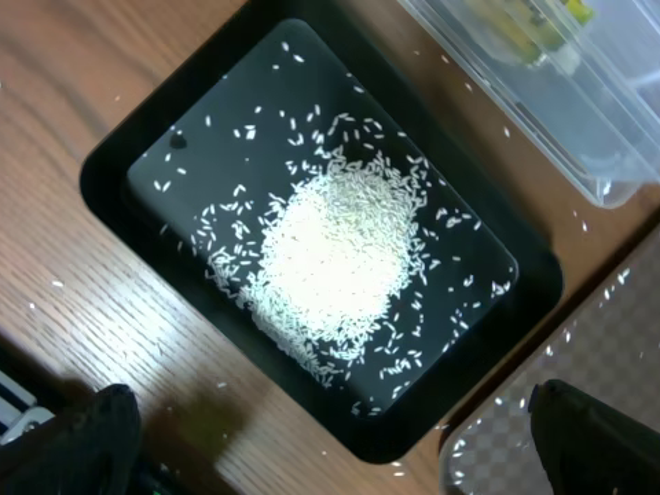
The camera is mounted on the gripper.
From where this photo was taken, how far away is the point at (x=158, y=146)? Maybe 12 inches.
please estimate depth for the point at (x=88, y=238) Around 12 inches.
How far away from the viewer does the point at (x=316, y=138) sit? I'd estimate 12 inches.
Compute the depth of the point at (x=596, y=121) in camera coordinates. Its depth is about 11 inches.
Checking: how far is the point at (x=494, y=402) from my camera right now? Close to 13 inches.
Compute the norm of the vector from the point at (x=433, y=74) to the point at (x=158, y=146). Straight line: 8 inches.
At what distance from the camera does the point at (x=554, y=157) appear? Depth: 13 inches.
